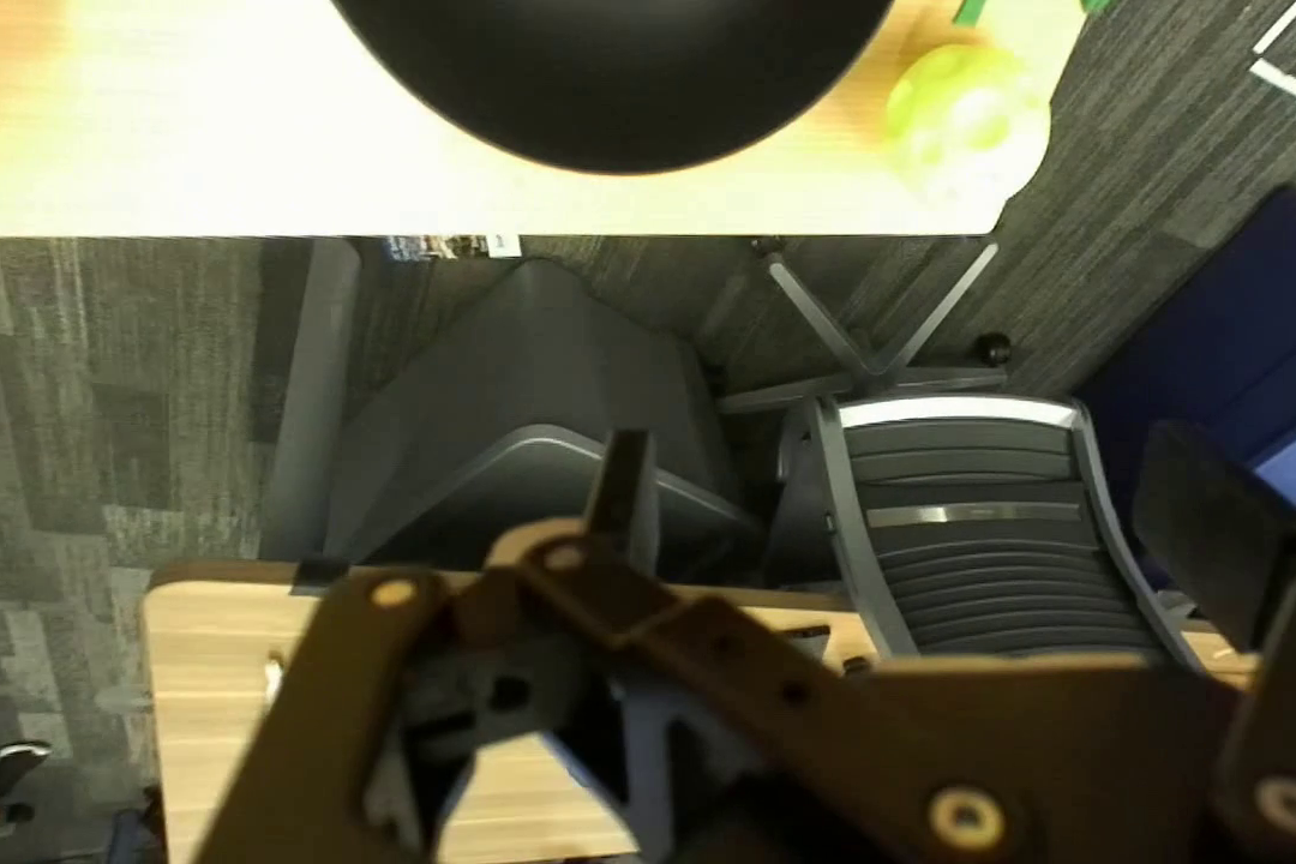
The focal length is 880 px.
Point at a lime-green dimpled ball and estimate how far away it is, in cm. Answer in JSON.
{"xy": [970, 118], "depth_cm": 37.9}
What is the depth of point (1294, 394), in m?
1.500
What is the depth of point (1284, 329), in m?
1.533
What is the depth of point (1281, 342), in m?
1.534
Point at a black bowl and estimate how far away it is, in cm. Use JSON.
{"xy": [682, 103], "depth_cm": 33.7}
